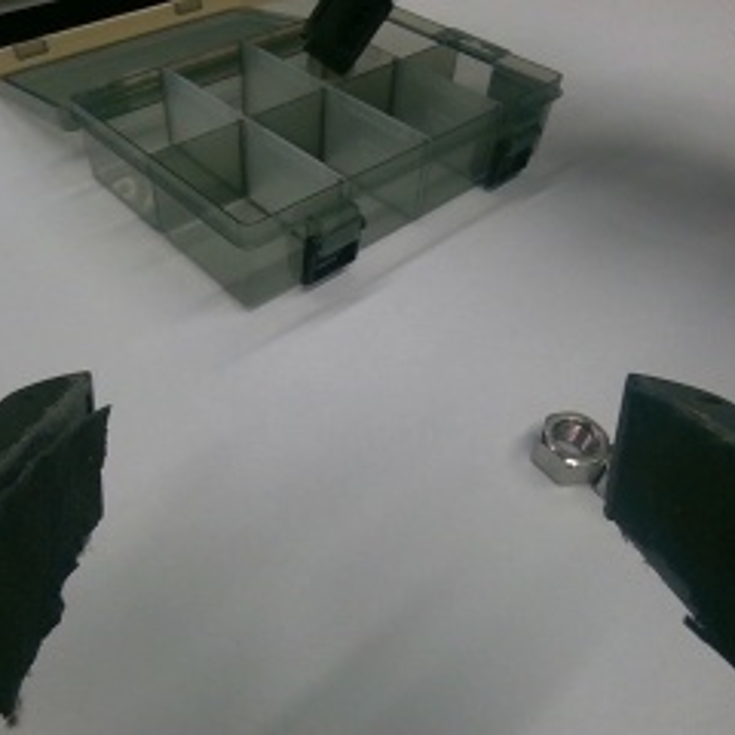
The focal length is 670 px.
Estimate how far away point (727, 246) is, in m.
0.31
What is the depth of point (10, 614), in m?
0.07
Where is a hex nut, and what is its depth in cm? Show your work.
Pixel: (571, 454)
Edges: (571, 414), (571, 482)
Span in pixels = 482 - 414 = 68 px
True span ≈ 2.2 cm
Depth = focal length × true span / span in pixels = 670 × 2.2 / 68 = 21.7 cm
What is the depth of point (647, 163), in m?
0.35
